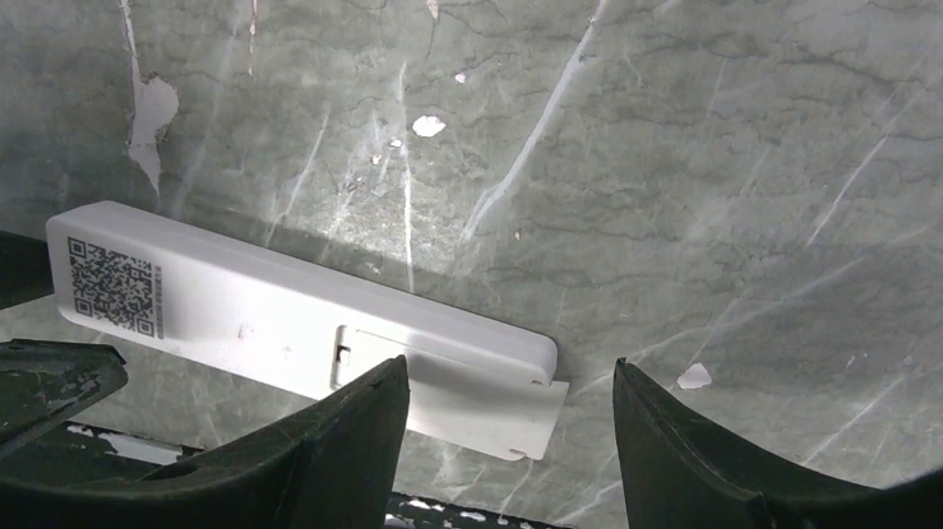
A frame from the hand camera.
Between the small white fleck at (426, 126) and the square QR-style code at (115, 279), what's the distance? 10.1 centimetres
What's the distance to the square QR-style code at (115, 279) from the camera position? 15.7 centimetres
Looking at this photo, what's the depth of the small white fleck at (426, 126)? 14.8 centimetres
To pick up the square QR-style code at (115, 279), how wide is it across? 2.8 centimetres
